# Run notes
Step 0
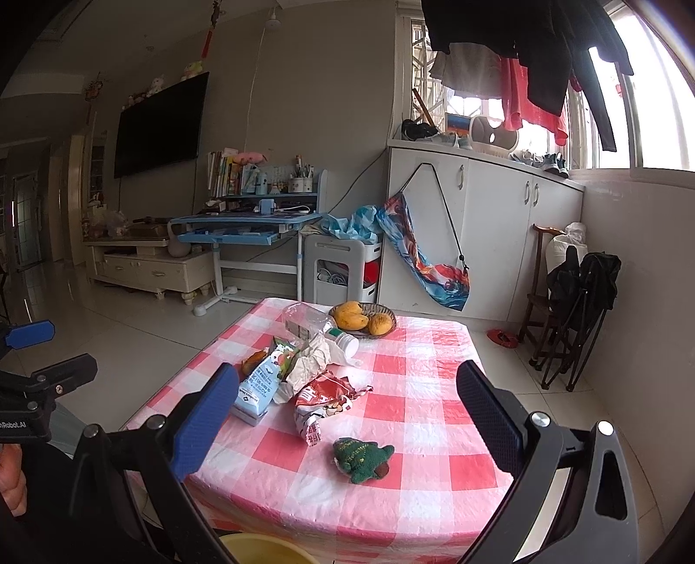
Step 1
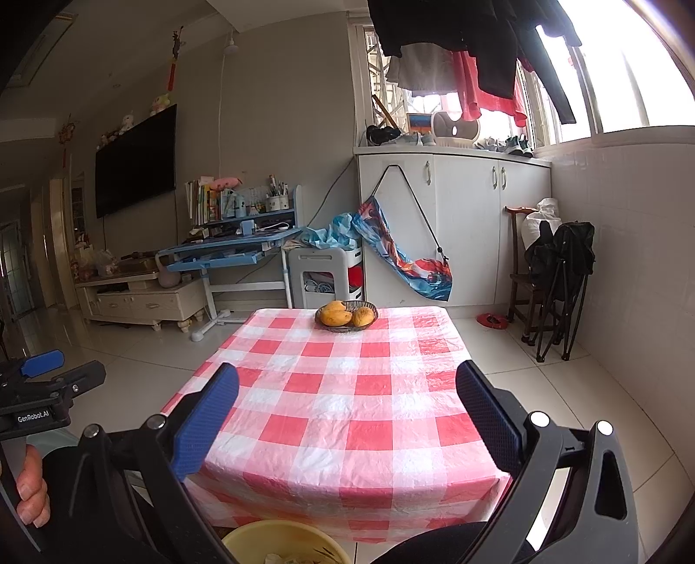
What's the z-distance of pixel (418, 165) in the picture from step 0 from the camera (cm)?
About 118 cm.
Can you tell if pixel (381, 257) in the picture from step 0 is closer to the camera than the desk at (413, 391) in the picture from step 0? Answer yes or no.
No.
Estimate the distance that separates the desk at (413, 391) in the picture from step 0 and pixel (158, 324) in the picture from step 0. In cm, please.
About 150 cm.
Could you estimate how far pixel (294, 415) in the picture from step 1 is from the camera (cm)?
About 34 cm.
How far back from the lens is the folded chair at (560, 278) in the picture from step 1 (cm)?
About 87 cm.
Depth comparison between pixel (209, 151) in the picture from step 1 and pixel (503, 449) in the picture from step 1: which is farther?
Pixel (209, 151) in the picture from step 1.
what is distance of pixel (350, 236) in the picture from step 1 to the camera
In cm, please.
About 136 cm.
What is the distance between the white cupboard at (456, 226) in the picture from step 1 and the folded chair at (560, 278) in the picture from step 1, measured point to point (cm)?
About 63 cm.
